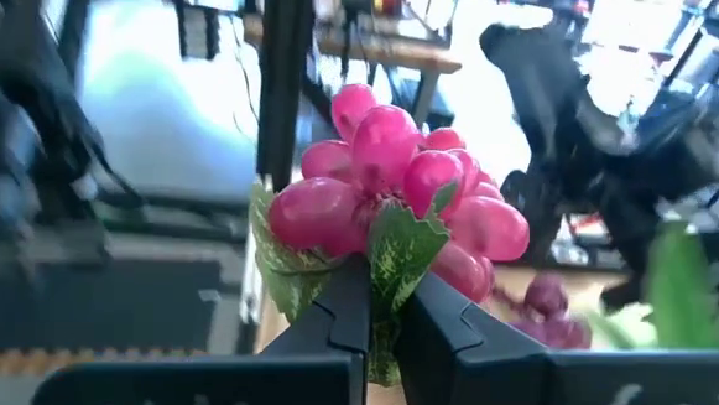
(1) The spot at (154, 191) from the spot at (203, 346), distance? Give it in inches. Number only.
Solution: 35.3
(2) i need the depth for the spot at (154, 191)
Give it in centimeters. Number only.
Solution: 50.5
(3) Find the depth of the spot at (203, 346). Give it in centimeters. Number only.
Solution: 123.8
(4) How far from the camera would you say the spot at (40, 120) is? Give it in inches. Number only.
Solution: 16.5
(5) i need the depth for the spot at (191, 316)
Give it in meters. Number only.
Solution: 1.311
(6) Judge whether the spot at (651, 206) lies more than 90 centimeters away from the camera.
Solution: no
